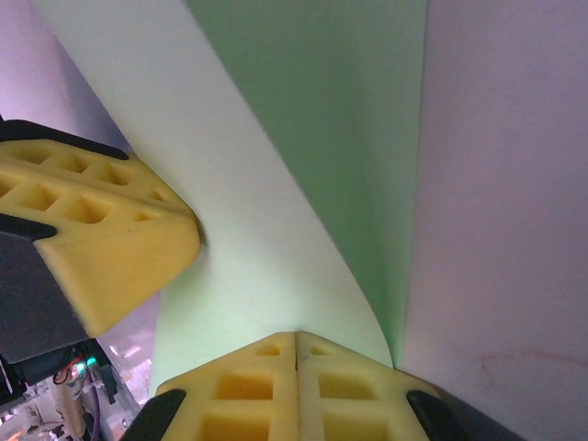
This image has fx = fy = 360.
Quick one: depth of the point at column 138, row 288? Measure in centimeters. Reply in plain English.
Answer: 10.3 cm.
Quick one: depth of the point at column 249, row 333? Measure in centimeters. Reply in plain English.
Answer: 11.1 cm.
Quick one: depth of the point at column 152, row 118? Measure in centimeters. Reply in plain English.
Answer: 11.3 cm.
